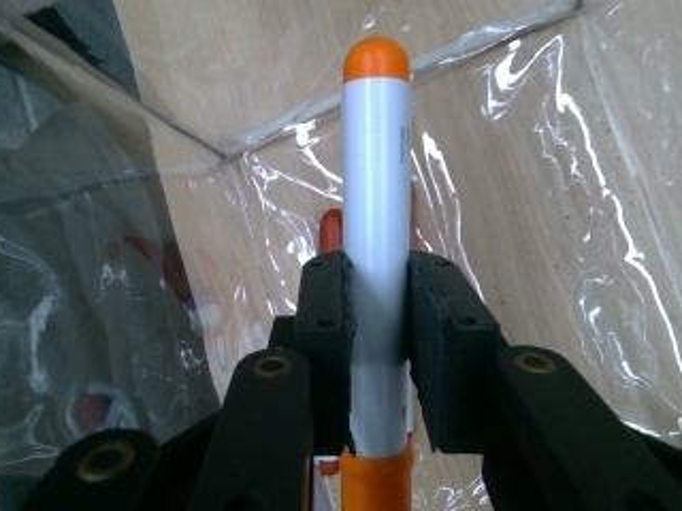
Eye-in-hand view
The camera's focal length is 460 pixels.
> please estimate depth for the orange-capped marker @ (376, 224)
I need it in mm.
Around 103mm.
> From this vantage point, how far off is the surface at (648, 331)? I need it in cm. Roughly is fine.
The surface at (648, 331) sits about 22cm away.
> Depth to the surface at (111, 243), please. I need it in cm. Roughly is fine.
28cm, roughly.
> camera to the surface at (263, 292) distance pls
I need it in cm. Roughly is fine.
Depth: 25cm.
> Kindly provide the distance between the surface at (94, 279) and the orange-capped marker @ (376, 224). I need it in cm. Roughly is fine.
They're about 24cm apart.
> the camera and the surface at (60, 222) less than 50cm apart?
yes
